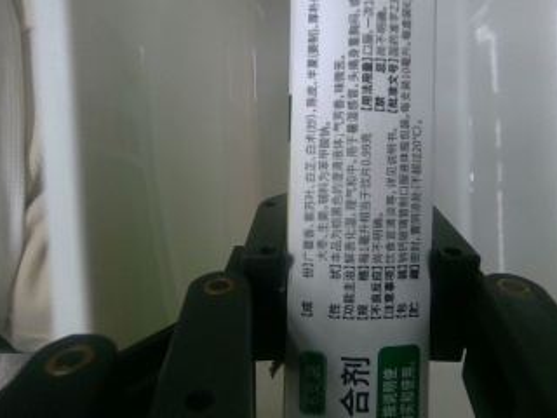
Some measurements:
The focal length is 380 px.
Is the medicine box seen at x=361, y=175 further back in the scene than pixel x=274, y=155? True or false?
False.
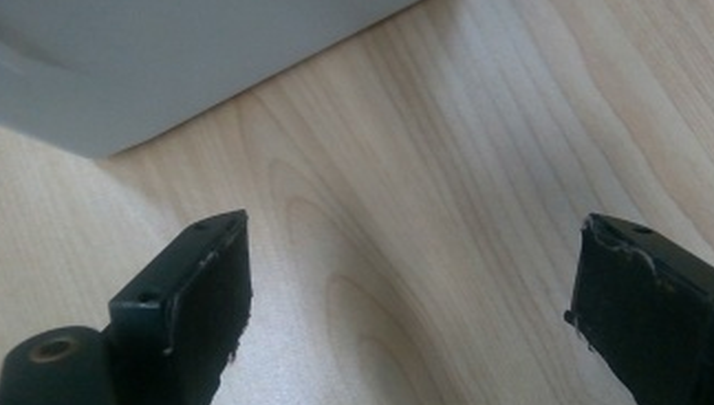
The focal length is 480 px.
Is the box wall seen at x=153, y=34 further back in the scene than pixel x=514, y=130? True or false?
False.
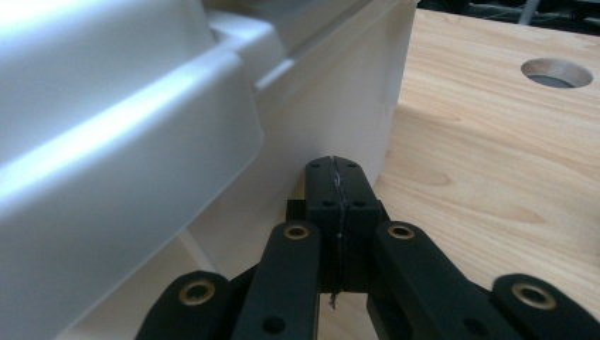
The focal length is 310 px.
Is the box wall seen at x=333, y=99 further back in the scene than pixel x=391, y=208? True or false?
False.
